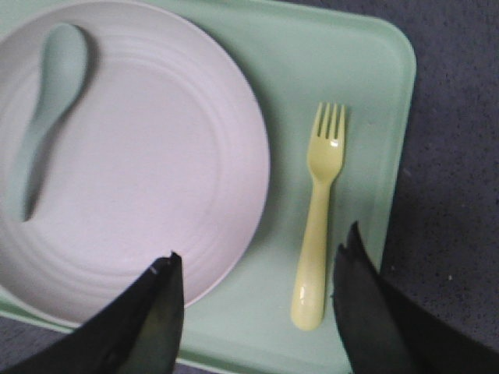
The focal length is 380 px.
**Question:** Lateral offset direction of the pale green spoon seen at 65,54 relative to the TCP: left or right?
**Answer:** left

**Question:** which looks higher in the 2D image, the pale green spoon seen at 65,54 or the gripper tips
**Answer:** the pale green spoon seen at 65,54

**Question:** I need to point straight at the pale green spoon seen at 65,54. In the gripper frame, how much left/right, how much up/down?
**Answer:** 5.7 inches to the left; 2.2 inches up

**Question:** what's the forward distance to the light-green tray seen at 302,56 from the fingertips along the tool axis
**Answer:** 8.1 inches

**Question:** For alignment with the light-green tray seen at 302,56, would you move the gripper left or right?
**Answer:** right

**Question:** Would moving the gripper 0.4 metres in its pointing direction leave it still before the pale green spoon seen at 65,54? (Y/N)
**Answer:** N

